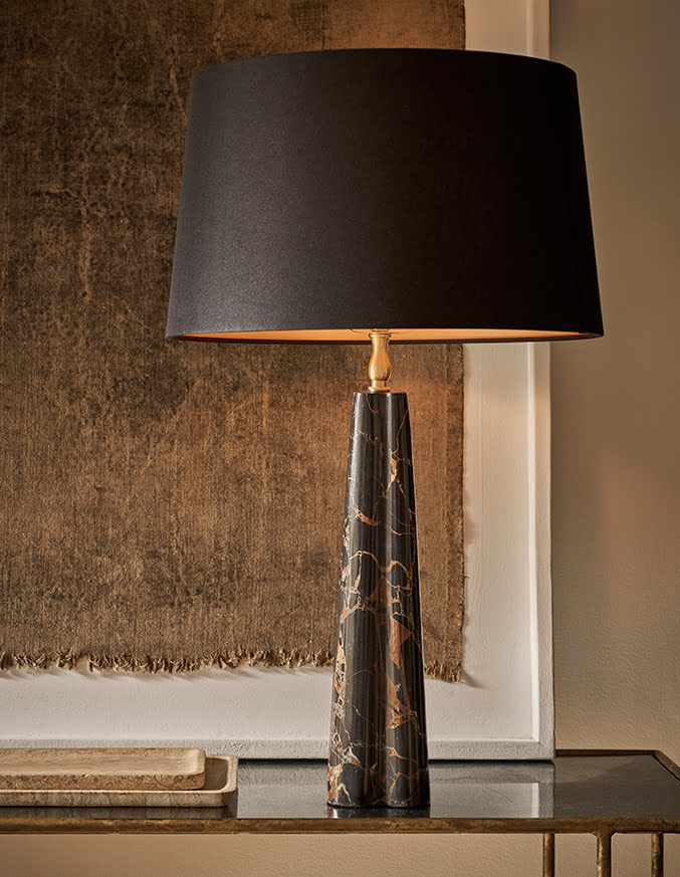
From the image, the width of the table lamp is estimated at 0.40 meters.
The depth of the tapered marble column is 1.81 meters.
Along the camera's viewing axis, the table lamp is 1.67 meters out.
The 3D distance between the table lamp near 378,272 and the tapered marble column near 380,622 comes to 0.36 meters.
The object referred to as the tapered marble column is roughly 0.41 meters long.
